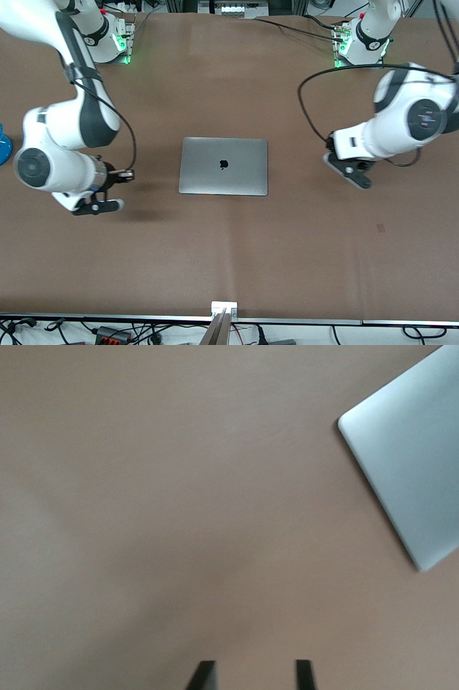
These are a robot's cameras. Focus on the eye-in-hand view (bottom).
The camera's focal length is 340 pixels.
Please state the horizontal and vertical adjustment that aligns the gripper's axis with the laptop near (452, 448). Answer: right 207 mm, up 156 mm
How far forward must the end effector still travel before its fingertips draw even with the laptop near (452, 448)? Answer: 236 mm
